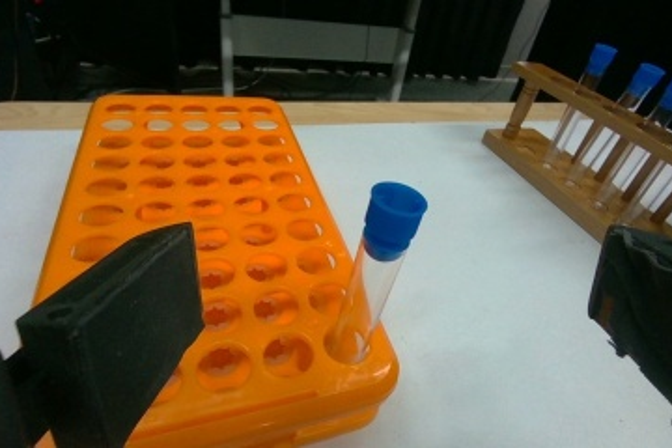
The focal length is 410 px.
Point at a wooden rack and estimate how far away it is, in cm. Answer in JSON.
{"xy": [519, 144], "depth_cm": 40.6}
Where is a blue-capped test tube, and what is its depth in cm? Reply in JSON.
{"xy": [398, 204], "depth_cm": 11.6}
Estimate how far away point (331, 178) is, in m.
0.329
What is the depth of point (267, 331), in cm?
15.3
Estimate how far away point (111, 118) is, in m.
0.252
